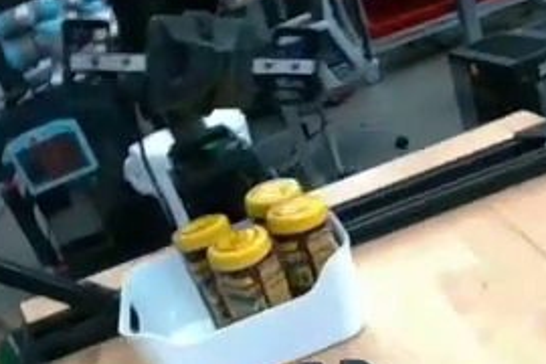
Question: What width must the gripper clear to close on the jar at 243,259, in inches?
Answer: 1.8 inches or so.

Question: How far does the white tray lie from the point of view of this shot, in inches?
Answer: Estimated at 20.4 inches.

